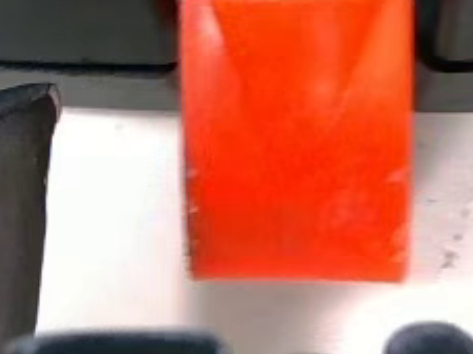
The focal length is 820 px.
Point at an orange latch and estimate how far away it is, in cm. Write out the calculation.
Location: (296, 78)
Edges: (184, 133), (409, 133)
Size in pixels = 409 - 184 = 225 px
Physical size ≈ 2.7 cm
Depth = focal length × physical size / size in pixels = 820 × 2.7 / 225 = 9.8 cm
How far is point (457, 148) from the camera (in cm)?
13.6
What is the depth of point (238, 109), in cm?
9.8
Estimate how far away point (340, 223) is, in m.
0.100
